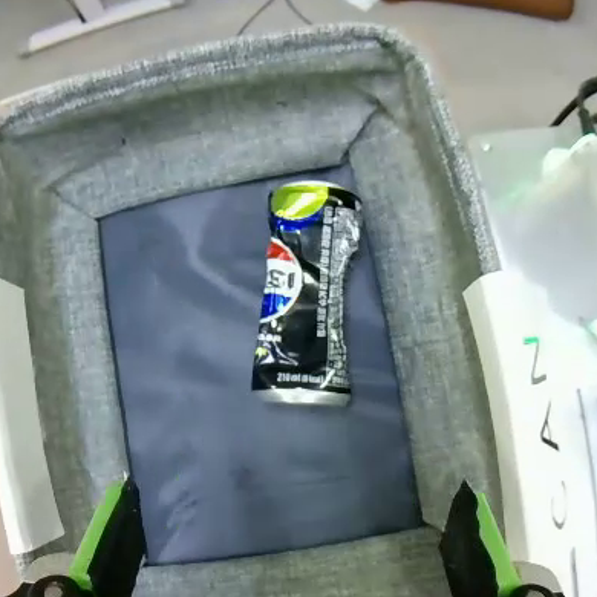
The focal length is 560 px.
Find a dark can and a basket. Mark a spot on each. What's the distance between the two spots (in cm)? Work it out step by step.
Dark can: pixel (303, 291), depth ≈ 27.2 cm
Basket: pixel (222, 84), depth ≈ 25.1 cm
Gap across the image ≈ 11.0 cm
Depth gap = 27.2 - 25.1 = 2.1 cm
Distance = sqrt(gap across the image^2 + depth gap^2) = sqrt(11.0^2 + 2.1^2) = 11.2 cm
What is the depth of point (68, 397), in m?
0.30
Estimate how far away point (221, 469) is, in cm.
30.7
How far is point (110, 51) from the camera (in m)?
1.32
